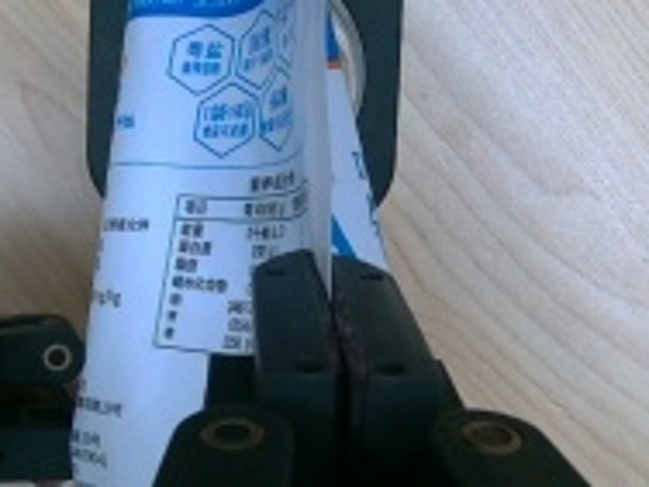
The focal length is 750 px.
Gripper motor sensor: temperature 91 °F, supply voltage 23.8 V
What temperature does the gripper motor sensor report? The gripper motor sensor reports a temperature of 91 °F.
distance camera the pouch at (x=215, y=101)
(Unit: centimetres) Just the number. 12.8
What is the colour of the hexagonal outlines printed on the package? The hexagonal outlines are blue.
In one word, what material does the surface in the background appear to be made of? Wood
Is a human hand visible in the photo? No, a human hand is not visible in the photo.
